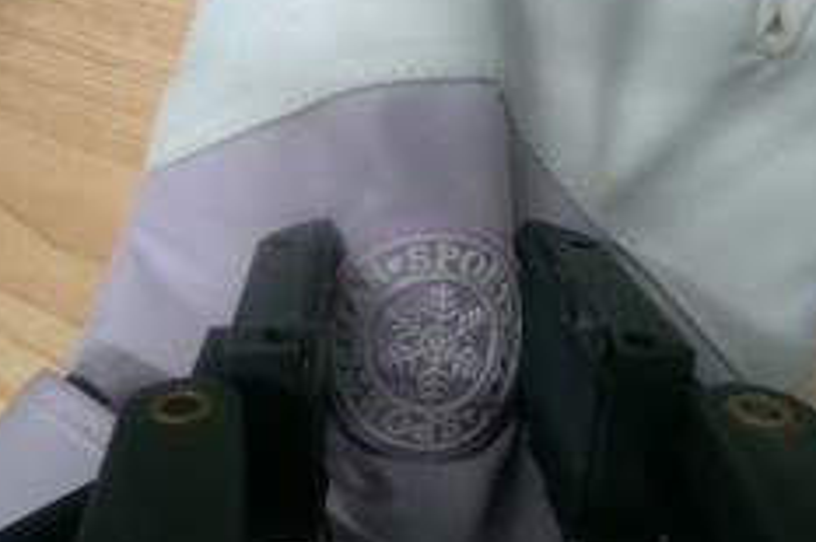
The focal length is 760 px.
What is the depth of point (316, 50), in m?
0.10
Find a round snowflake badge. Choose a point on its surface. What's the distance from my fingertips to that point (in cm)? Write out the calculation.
Where the fingertips would meet: at (409, 299), depth ~ 11.2 cm
Round snowflake badge: at (429, 288), depth ~ 9.1 cm
Ahead = object depth - fingertip depth = 9.1 - 11.2 = -2.1 cm
Right of the fingertips ~ 0.1 cm
Down from the fingertips ~ -0.2 cm
Straight-line distance = sqrt(ahead**2 + right**2 + down**2) = sqrt((-2.1)**2 + 0.1**2 + (-0.2)**2) = 2.1 cm
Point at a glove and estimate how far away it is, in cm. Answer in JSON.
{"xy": [600, 36], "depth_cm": 10.0}
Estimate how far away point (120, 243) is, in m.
0.12
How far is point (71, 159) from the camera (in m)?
0.15
